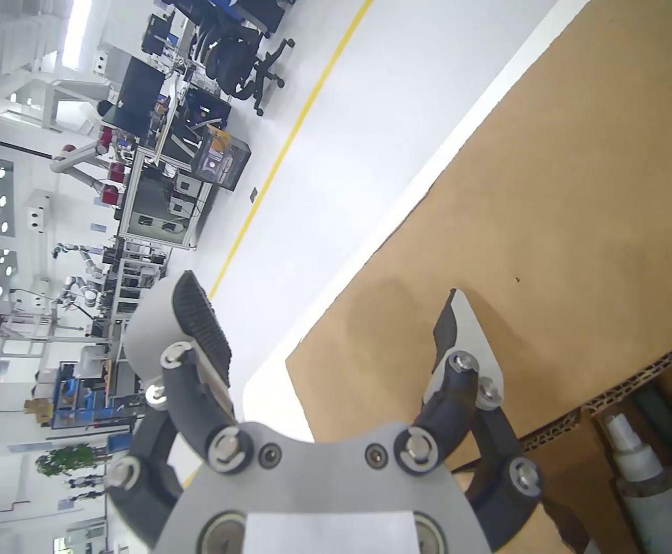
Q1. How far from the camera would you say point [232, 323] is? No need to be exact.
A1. 2.2 m from the camera.

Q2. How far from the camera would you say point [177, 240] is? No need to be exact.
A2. 3.3 m from the camera.

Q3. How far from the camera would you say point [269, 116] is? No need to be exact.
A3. 2.3 m from the camera.

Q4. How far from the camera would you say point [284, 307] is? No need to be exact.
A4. 1.6 m from the camera.

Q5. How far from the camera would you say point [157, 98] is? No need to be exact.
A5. 2.5 m from the camera.

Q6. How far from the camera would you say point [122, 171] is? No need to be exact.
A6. 3.1 m from the camera.

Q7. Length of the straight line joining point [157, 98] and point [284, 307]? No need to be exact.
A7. They're about 2.7 m apart.

